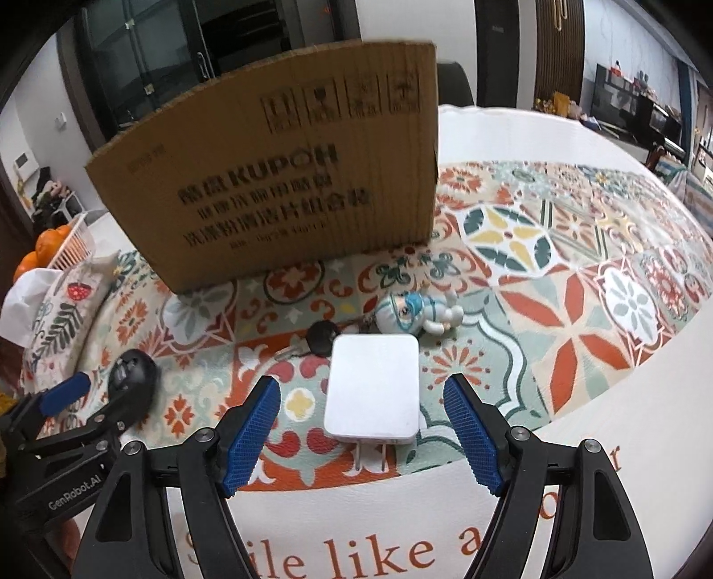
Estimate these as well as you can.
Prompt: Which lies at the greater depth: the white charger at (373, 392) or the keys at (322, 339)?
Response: When the white charger at (373, 392) and the keys at (322, 339) are compared by camera distance, the farther is the keys.

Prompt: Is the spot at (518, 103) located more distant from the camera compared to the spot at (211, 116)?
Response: Yes.

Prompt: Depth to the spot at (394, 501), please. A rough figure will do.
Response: From where the picture was taken, the spot at (394, 501) is about 11 cm away.

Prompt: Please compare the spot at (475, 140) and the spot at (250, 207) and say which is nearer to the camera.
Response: Between the spot at (475, 140) and the spot at (250, 207), the one closer to the camera is the spot at (250, 207).

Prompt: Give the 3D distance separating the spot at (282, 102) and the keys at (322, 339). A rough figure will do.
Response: The distance of the spot at (282, 102) from the keys at (322, 339) is about 14 cm.

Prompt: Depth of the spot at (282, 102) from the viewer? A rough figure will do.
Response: The camera sees the spot at (282, 102) at a depth of 10 cm.

